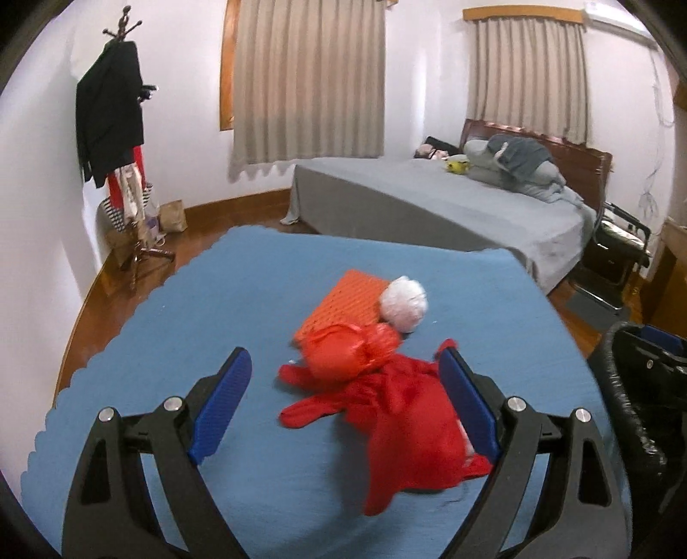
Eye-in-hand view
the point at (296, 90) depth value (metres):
1.85
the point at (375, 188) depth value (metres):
1.17
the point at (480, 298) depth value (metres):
0.33
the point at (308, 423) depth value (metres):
0.18
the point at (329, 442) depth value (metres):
0.17
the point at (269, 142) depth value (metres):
1.99
